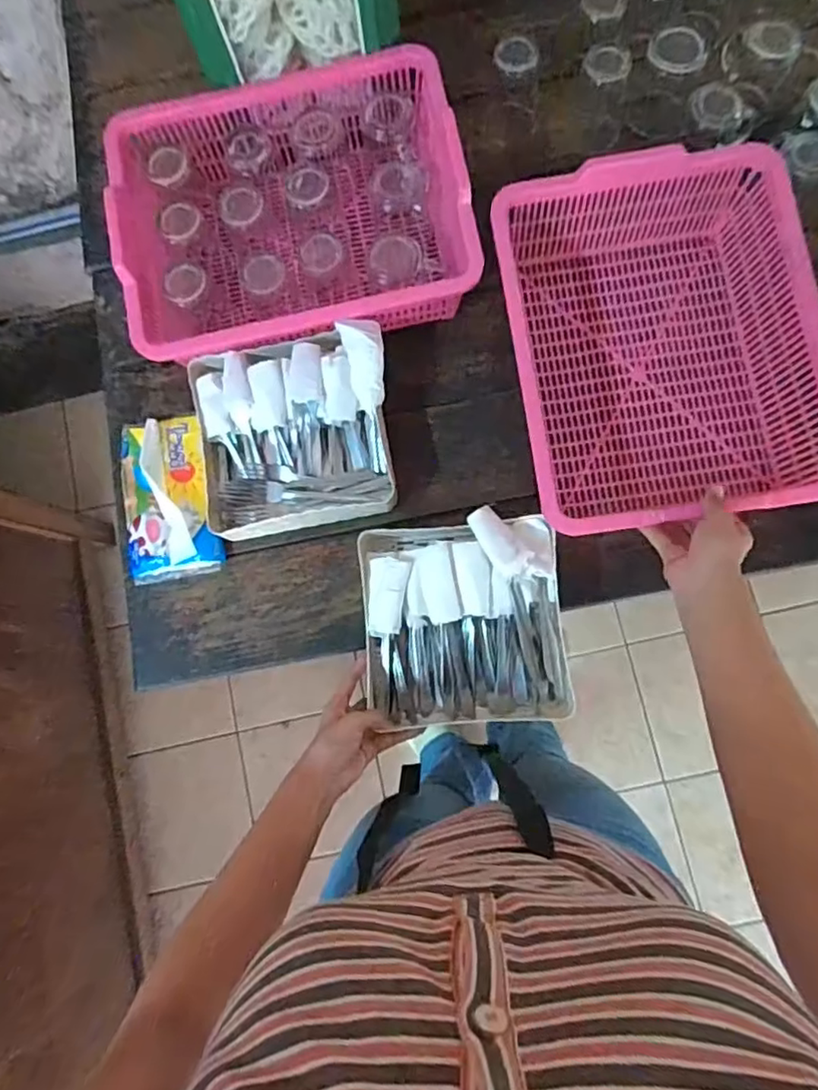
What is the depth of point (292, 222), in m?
0.66
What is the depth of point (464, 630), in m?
0.62
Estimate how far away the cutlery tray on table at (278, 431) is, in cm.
70.3
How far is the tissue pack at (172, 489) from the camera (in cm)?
71.7
